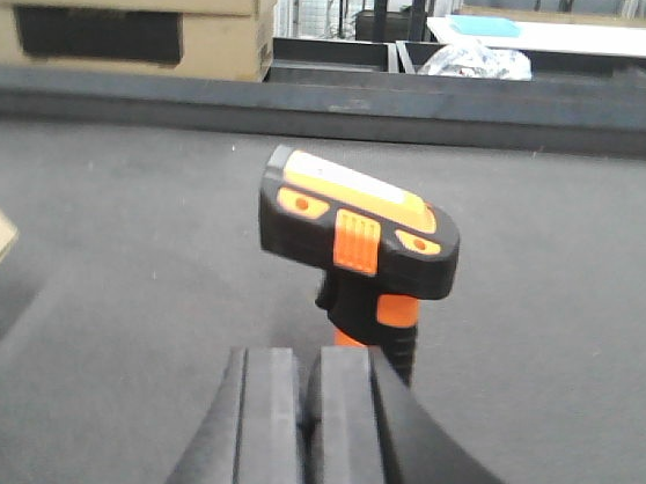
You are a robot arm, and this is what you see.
### i need the depth for the spot at pixel column 256, row 125
(in centimetres)
Its depth is about 83.6 centimeters.

### How far away from the viewer does the spot at pixel column 95, row 231 sit? (in centimetres)
56.6 centimeters from the camera.

### What depth does the camera see the scanner at pixel column 357, row 246 at? (in centimetres)
It's roughly 24.8 centimeters from the lens.

